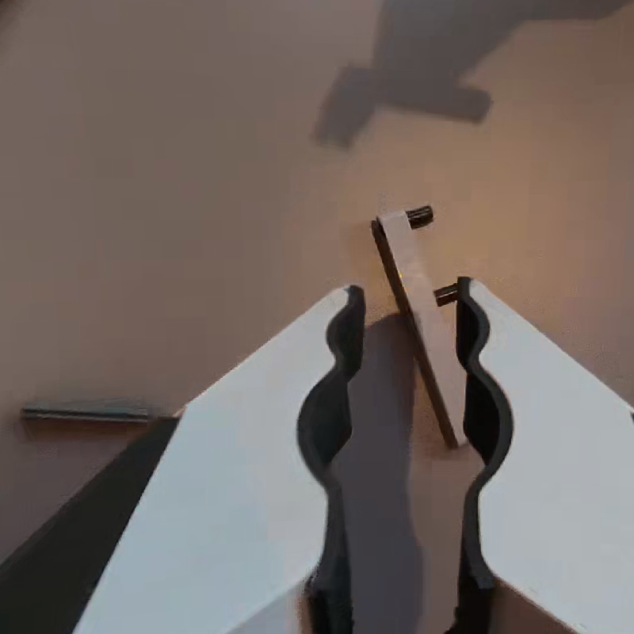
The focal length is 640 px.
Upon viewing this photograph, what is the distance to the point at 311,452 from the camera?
0.303 feet

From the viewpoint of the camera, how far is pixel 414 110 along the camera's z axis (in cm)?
19.1

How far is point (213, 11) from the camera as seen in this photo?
191 millimetres

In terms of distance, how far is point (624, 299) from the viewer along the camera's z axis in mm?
189

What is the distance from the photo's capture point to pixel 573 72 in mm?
192

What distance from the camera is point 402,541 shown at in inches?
7.24

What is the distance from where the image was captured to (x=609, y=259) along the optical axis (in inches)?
7.45

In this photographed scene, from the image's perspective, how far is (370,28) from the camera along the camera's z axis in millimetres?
192
